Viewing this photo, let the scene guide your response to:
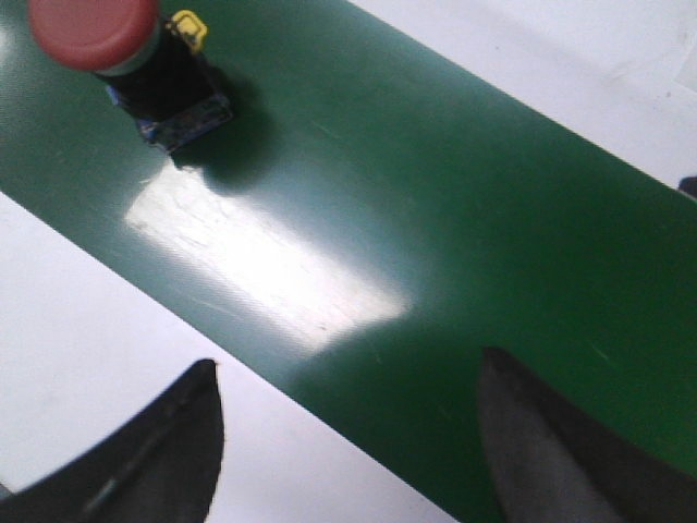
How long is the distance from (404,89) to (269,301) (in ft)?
0.330

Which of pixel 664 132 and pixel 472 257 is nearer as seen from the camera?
pixel 472 257

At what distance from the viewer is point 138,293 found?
28.5cm

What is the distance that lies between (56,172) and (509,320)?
191mm

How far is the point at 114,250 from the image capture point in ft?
0.710

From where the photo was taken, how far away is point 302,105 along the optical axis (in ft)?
0.722

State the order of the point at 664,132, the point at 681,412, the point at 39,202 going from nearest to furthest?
the point at 681,412 → the point at 39,202 → the point at 664,132

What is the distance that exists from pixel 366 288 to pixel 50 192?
0.444 ft

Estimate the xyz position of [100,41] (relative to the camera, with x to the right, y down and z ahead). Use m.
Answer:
(-0.061, -0.052, 0.135)

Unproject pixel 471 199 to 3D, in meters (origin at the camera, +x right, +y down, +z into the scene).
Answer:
(0.049, -0.019, 0.210)

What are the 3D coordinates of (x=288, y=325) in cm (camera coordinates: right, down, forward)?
(-2.2, 3.0, 20.8)

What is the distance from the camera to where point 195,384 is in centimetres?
10.0

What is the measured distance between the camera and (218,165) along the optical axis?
0.718ft

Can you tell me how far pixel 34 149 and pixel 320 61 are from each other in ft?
0.409

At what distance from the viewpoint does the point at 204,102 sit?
197 mm

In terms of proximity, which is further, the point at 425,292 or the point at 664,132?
the point at 664,132

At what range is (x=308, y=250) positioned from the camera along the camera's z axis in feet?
0.694

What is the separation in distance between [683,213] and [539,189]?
53 mm

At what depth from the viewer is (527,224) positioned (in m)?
0.207

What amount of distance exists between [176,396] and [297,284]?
0.115 meters

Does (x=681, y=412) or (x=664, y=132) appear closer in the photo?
(x=681, y=412)

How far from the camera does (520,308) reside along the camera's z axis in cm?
20.3

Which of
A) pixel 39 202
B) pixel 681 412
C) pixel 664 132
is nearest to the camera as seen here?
pixel 681 412
